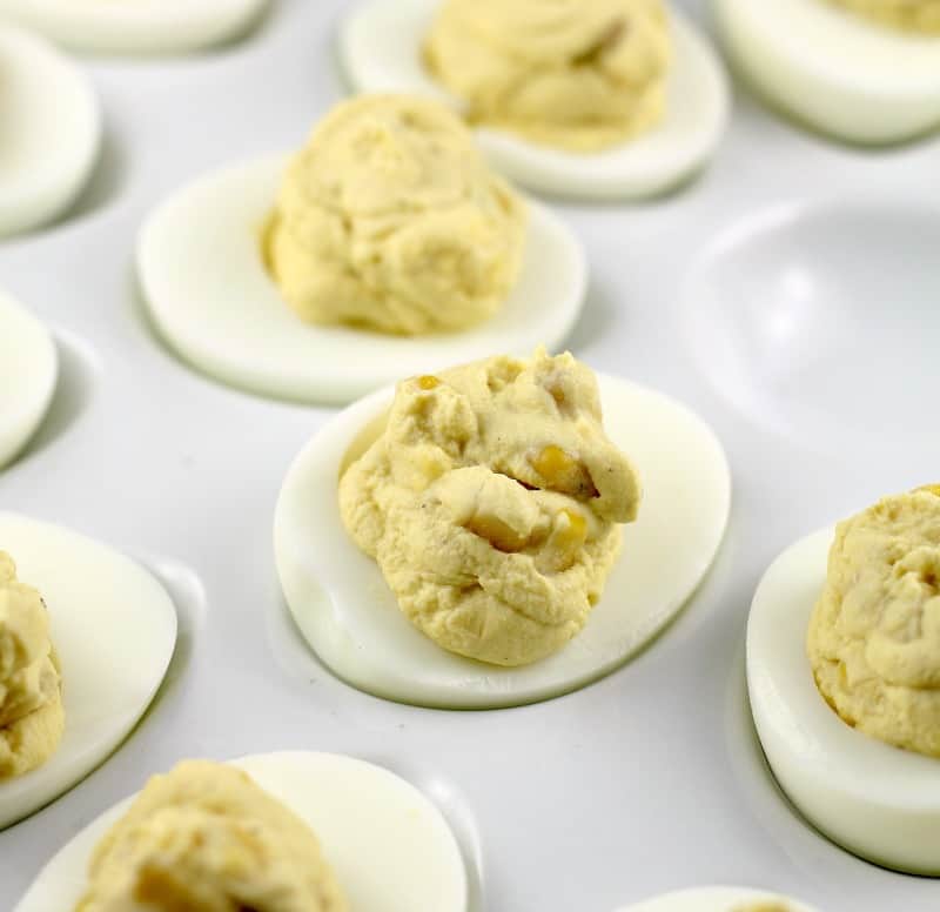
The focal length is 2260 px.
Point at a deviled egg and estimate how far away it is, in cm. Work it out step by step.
Position in the image: (497, 531)
Opposite edges: (282, 581), (726, 478)
Apparent span = sqrt((726 - 282)^2 + (581 - 478)^2) = 456 px
True span ≈ 5.4 cm
Depth = focal length * true span / apparent span = 2260 * 5.4 / 456 = 26.8 cm
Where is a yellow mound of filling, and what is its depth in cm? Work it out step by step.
Position in the image: (495, 504)
Opposite edges: (483, 659), (504, 359)
Apparent span = sqrt((504 - 483)^2 + (659 - 359)^2) = 301 px
True span ≈ 3.6 cm
Depth = focal length * true span / apparent span = 2260 * 3.6 / 301 = 27.0 cm
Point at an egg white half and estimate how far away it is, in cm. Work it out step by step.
Position in the image: (612, 627)
Opposite edges: (291, 609), (725, 517)
Apparent span = sqrt((725 - 291)^2 + (609 - 517)^2) = 444 px
True span ≈ 5.3 cm
Depth = focal length * true span / apparent span = 2260 * 5.3 / 444 = 27.0 cm
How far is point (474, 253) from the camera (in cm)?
30.2
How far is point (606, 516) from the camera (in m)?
0.27
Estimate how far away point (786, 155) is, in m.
0.36
